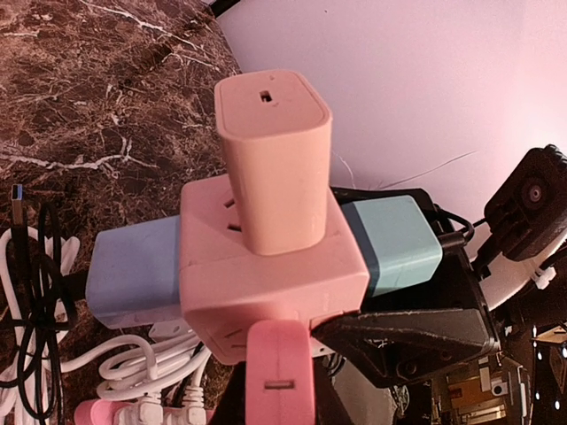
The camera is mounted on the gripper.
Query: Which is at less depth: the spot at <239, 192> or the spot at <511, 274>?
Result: the spot at <239, 192>
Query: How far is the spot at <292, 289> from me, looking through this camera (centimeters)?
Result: about 8.5cm
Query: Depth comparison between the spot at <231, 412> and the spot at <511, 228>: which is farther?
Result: the spot at <511, 228>
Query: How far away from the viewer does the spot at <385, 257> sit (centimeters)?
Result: about 11.7cm
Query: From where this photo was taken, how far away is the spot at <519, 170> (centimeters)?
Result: about 11.1cm
